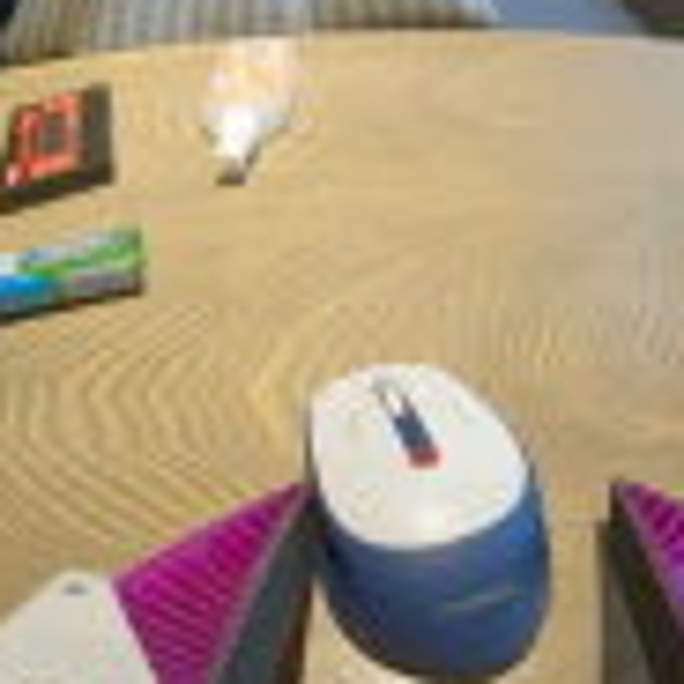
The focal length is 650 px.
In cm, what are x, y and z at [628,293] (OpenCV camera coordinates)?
(12.8, -1.9, 27.2)

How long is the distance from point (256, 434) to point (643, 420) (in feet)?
0.473

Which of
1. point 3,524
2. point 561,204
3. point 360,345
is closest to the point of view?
point 3,524

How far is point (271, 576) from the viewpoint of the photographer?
0.413 ft

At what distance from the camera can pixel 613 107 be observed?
387 millimetres

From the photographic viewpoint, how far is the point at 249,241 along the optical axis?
31.3cm

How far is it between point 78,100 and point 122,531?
31.8cm

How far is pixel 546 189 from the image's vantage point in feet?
1.075

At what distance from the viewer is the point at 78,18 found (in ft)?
3.432

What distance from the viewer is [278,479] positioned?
0.738 feet

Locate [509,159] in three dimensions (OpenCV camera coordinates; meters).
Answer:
(0.094, -0.102, 0.349)

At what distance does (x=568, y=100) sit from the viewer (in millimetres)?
397

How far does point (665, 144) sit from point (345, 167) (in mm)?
200

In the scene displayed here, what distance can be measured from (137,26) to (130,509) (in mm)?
1028

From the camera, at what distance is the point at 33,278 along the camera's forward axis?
0.276m

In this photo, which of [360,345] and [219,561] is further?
[360,345]

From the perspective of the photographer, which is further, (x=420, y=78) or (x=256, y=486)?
(x=420, y=78)

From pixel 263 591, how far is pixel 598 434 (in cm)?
15.1

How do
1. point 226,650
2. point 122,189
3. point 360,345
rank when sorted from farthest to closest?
point 122,189
point 360,345
point 226,650

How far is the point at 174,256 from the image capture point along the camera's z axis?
0.311 metres

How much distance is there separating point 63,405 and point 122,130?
0.225 meters

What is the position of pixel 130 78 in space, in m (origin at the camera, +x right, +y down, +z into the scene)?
(-0.171, -0.196, 0.458)

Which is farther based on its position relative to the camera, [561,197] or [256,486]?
[561,197]
